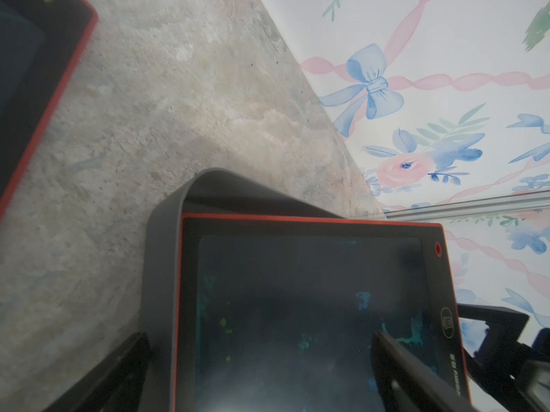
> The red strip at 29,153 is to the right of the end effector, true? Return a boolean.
false
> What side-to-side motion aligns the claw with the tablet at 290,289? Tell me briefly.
0.019 meters to the right, more or less.
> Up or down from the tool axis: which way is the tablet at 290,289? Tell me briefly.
Move the gripper down.
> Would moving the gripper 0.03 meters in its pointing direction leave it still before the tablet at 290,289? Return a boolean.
true
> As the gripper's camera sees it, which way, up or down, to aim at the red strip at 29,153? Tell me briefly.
Up, in the camera frame.
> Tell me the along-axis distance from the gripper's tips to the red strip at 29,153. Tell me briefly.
0.027 meters along the approach axis.
